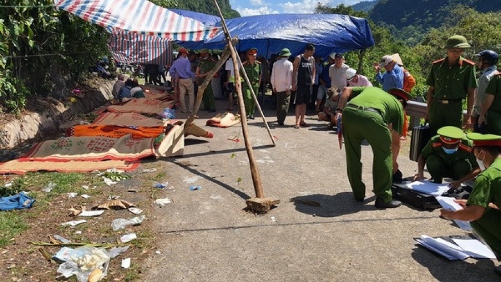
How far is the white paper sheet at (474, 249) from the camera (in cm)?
373.6
